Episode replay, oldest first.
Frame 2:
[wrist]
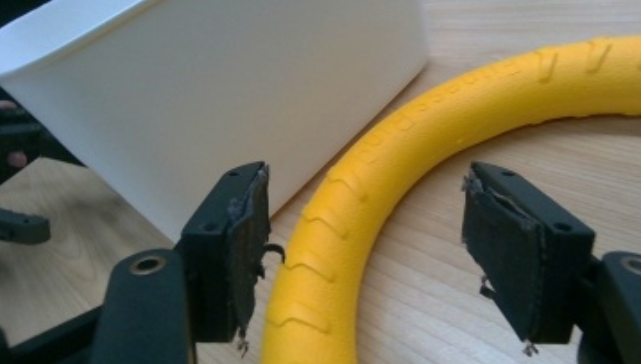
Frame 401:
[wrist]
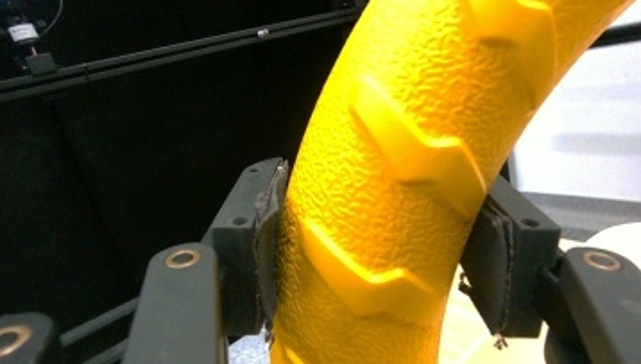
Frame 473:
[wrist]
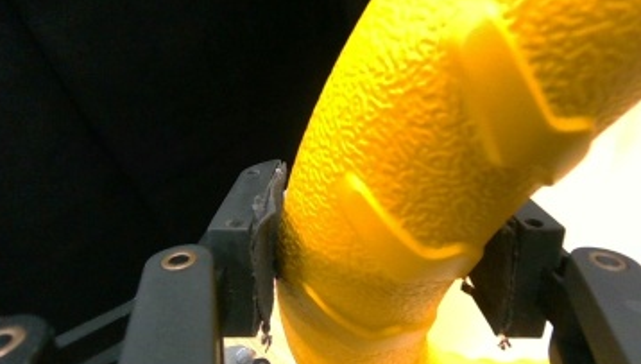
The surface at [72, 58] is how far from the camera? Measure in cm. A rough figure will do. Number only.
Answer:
90
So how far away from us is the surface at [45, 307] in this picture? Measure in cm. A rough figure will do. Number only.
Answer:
105
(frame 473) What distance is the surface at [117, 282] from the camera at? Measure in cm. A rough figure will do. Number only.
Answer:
116
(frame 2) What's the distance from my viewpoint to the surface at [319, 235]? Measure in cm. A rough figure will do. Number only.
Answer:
18
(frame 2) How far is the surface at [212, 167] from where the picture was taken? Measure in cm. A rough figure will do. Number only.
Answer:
21
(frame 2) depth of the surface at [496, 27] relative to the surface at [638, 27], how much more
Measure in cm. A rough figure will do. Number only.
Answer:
6
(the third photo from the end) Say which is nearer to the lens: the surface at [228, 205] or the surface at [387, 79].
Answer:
surface at [228, 205]
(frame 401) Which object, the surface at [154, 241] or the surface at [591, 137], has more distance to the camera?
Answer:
surface at [591, 137]
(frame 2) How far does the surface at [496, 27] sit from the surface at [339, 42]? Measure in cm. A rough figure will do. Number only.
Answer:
17
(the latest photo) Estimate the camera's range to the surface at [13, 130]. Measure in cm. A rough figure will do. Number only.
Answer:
87
